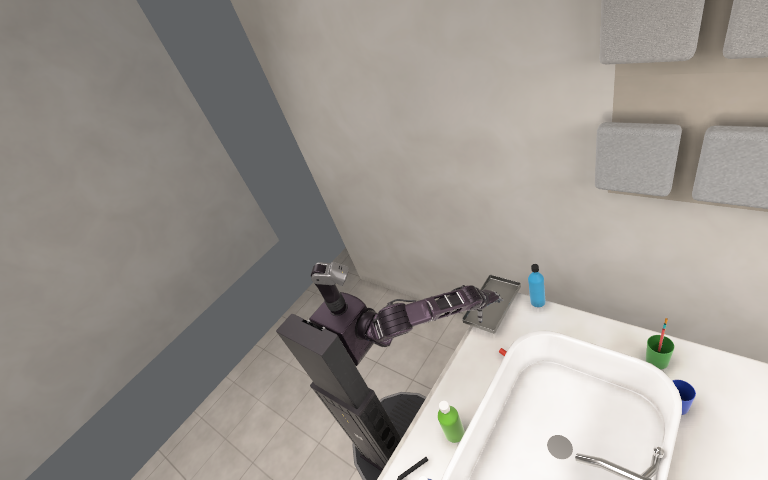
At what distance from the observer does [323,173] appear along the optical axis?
2722 mm

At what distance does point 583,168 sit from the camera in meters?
1.636

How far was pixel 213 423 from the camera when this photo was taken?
2.808 meters

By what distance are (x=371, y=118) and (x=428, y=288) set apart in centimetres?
130.4

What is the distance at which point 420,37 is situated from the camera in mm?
1665

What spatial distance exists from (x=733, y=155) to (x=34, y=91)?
3.472 meters

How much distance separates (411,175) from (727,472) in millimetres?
1676

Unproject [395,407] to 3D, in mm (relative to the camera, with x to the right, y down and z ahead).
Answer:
(62, 903, 2251)

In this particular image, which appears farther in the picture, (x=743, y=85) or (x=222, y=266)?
(x=222, y=266)

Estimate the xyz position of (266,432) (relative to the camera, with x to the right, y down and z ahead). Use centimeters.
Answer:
(-74.4, 121.9, 264.3)

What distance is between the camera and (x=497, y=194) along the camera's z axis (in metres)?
1.981

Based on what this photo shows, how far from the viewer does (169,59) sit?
3088 millimetres

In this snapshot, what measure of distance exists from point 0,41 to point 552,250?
3.241 meters

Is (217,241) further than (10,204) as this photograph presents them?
Yes

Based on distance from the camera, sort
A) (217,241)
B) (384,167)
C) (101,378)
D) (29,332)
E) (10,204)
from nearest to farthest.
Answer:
(384,167) → (10,204) → (29,332) → (101,378) → (217,241)

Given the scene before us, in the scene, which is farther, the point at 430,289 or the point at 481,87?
the point at 430,289

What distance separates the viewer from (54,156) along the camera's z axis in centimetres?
267.3

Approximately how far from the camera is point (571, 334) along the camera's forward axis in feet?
5.287

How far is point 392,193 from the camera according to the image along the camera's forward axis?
2.443 m

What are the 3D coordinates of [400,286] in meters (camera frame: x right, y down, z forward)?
(0.124, 0.350, 3.145)

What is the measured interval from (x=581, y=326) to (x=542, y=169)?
2.138 ft

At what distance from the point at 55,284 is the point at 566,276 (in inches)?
126.48

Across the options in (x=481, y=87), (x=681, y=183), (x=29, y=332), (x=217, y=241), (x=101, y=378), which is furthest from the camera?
(x=217, y=241)
